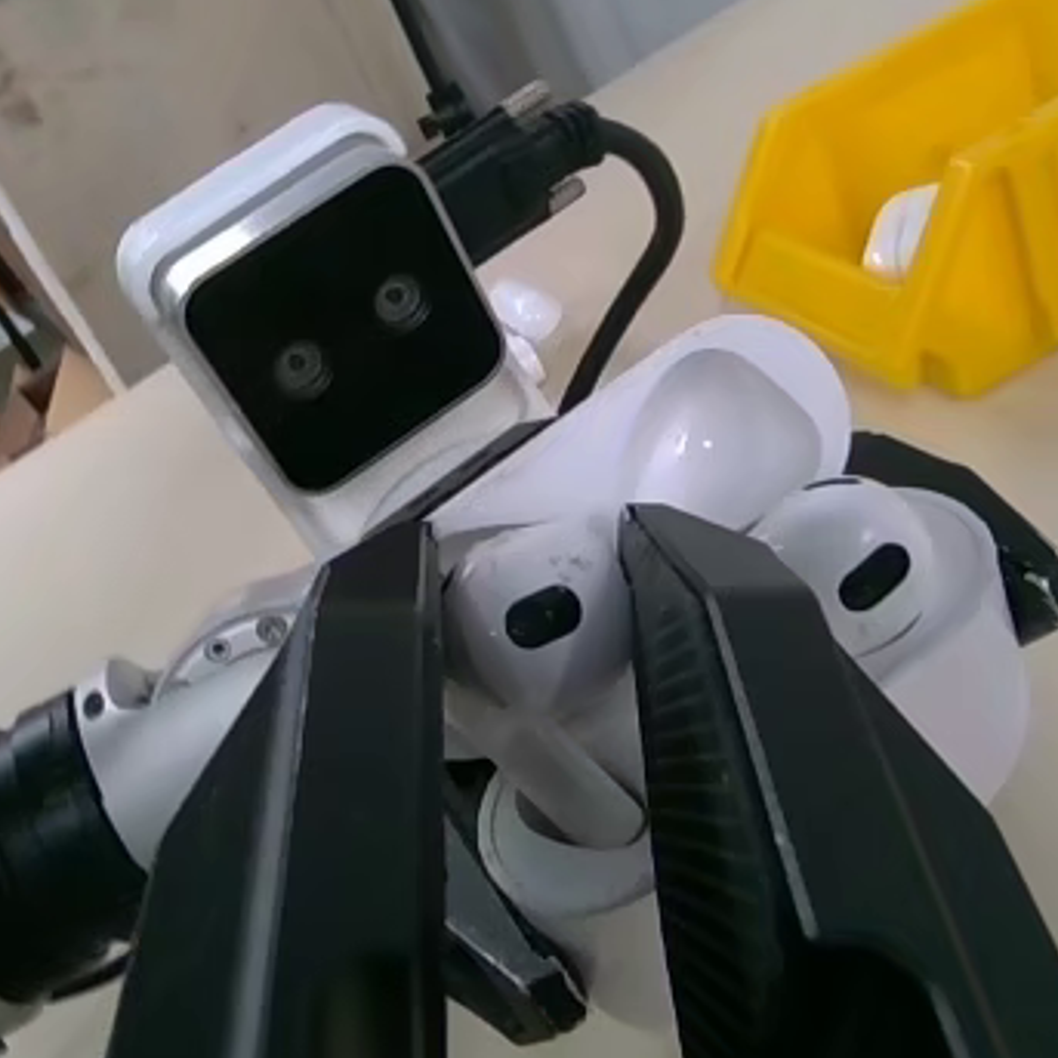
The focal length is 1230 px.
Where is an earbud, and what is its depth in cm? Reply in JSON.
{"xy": [846, 538], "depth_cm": 11.9}
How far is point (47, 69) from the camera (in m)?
0.969
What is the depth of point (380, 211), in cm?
17.2
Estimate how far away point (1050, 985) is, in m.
0.059
